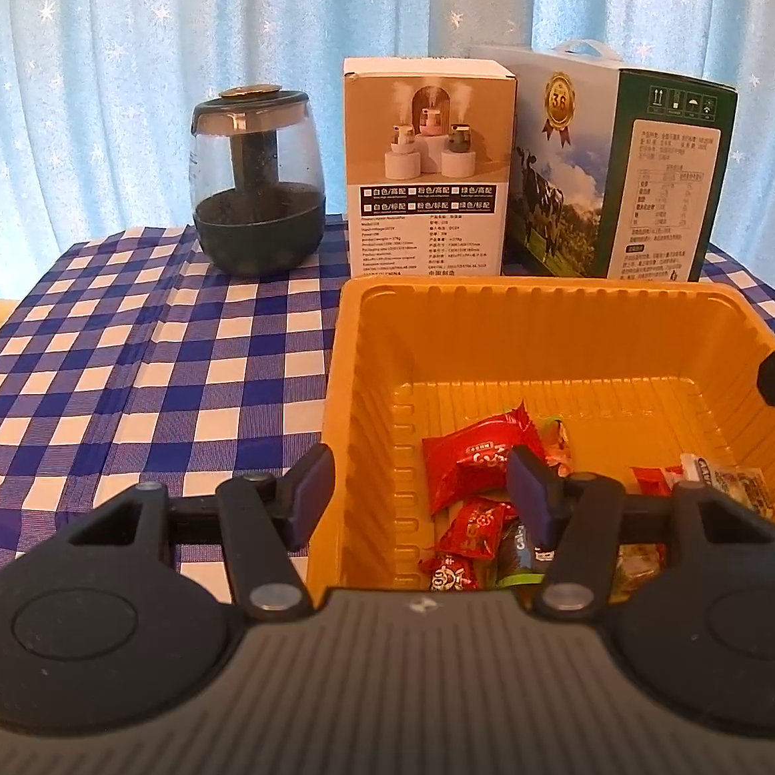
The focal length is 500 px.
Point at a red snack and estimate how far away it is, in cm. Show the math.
Position in the image: (467, 460)
Edges: (426, 476), (538, 436)
Size in the image = sqrt((538 - 426)^2 + (476 - 436)^2) = 119 px
Physical size ≈ 5.9 cm
Depth = focal length * physical size / size in the image = 500 * 5.9 / 119 = 24.8 cm
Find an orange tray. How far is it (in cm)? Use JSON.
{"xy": [648, 373], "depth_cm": 32.1}
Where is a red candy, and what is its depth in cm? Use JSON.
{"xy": [452, 571], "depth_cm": 19.5}
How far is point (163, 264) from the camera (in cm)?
45.5
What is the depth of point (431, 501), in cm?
23.4
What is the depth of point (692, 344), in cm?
31.2
